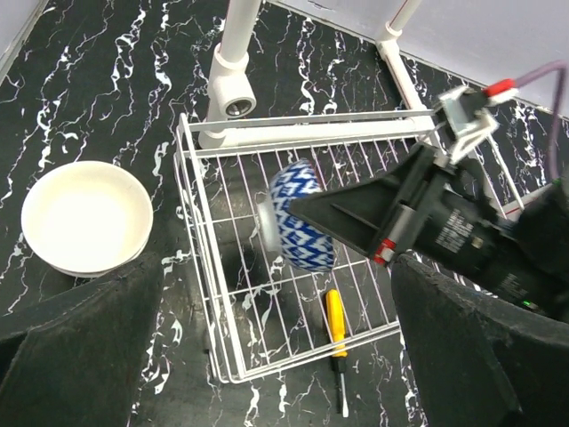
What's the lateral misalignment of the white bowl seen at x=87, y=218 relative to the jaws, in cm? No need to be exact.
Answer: 21 centimetres to the left
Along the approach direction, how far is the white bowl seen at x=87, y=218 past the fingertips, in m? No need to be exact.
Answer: 0.18 metres
